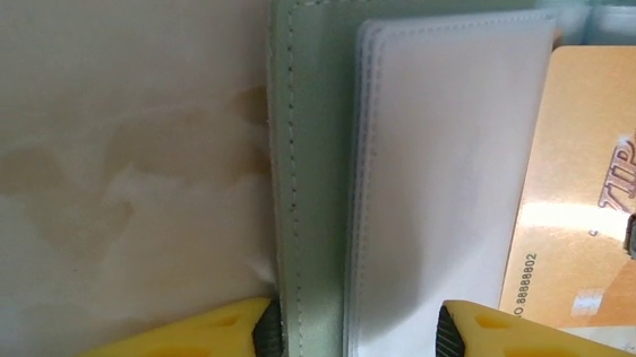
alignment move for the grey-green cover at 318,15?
Roughly 0.7 cm to the left and 6.1 cm up.
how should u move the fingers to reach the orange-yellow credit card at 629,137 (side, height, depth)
The fingertips need to go 6.5 cm to the right, 2.9 cm up and 2.9 cm forward.
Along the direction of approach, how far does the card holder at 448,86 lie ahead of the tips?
0.9 cm forward.
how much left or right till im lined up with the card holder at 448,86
1.6 cm to the right.
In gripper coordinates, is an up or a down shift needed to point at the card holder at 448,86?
In the tool frame, pointing straight at the card holder at 448,86 requires the gripper to move up.
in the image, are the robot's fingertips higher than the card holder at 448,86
No.
